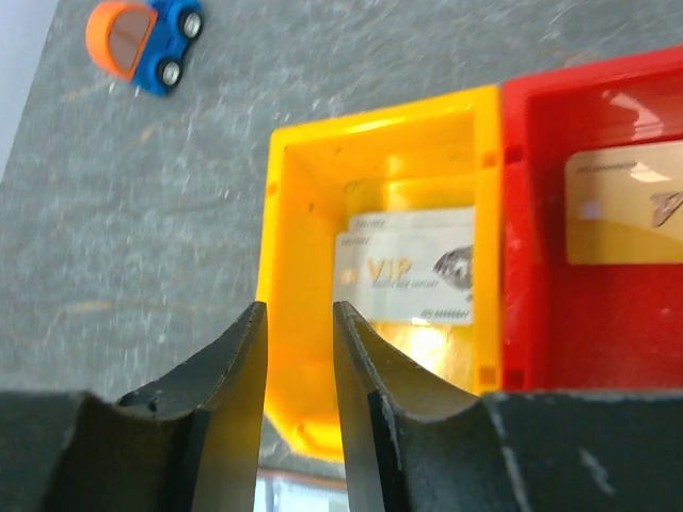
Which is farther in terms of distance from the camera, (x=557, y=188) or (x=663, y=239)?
(x=557, y=188)

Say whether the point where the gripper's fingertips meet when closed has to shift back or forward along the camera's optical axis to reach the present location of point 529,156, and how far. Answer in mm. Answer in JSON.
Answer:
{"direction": "forward", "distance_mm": 46}

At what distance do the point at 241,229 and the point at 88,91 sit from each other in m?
0.304

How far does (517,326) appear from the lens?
182mm

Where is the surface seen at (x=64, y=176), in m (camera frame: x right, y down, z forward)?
(-0.310, -0.089, 0.489)

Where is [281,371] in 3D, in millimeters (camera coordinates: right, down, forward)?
(-32, 61, 241)

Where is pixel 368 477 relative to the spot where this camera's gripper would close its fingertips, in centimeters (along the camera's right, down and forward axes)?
(1.8, 1.6, -7.9)

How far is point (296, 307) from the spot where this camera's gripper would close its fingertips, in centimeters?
10.8

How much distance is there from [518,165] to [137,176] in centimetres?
35.9

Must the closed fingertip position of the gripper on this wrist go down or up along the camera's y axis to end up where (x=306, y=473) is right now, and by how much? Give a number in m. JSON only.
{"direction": "down", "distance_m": 0.121}

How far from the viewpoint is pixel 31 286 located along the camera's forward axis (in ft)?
1.572

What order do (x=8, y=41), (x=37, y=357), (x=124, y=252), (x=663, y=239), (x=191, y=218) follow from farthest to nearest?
(x=8, y=41)
(x=37, y=357)
(x=124, y=252)
(x=191, y=218)
(x=663, y=239)

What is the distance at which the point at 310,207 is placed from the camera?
27.0 cm

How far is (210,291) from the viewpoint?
35.7 centimetres

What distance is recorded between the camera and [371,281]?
278mm

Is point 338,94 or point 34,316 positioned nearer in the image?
point 338,94

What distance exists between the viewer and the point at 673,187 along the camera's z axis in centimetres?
22.4

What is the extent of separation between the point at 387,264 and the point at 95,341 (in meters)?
0.301

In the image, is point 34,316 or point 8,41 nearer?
point 34,316

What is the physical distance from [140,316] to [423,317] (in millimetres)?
257

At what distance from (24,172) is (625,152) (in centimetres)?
60.9

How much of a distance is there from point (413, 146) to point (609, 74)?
89mm

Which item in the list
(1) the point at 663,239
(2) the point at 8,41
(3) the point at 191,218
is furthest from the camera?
(2) the point at 8,41

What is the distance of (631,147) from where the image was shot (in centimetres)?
23.5

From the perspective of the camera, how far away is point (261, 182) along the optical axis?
0.354 meters

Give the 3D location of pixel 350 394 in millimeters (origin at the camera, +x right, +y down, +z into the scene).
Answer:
(2, 28, 94)

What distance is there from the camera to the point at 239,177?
0.366 m
